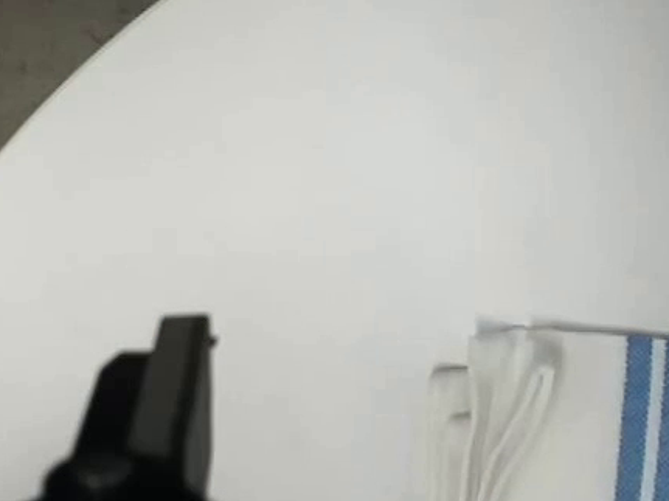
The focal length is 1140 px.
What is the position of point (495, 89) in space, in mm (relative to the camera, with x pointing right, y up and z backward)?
(63, 63, -445)

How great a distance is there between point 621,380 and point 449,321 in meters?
0.071

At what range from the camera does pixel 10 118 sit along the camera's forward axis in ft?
4.283

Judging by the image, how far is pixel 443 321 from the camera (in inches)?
18.48

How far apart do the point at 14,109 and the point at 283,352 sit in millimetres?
909

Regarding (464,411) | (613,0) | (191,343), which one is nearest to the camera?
(191,343)

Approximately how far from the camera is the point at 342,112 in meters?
0.461

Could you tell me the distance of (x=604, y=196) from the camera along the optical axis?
44.5cm

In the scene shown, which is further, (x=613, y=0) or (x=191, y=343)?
(x=613, y=0)

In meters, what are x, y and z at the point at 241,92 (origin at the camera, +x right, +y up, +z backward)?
(-0.039, 0.066, -0.468)

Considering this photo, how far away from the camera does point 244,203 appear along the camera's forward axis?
0.478 meters

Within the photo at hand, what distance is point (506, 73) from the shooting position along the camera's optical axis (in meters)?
0.443

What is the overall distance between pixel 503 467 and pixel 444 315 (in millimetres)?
65

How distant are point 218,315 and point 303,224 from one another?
0.187 feet

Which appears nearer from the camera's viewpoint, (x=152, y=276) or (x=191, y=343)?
(x=191, y=343)

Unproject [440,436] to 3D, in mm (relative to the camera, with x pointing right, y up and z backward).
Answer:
(43, -77, -472)

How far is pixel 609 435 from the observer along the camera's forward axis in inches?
17.95

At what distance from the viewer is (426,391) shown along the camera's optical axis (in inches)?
18.80

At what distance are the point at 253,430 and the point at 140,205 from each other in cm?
11.0

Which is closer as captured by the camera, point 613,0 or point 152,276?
point 613,0

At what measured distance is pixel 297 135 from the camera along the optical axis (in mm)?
467

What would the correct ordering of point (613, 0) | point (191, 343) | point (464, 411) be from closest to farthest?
point (191, 343) < point (613, 0) < point (464, 411)

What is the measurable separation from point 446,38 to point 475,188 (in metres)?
0.061
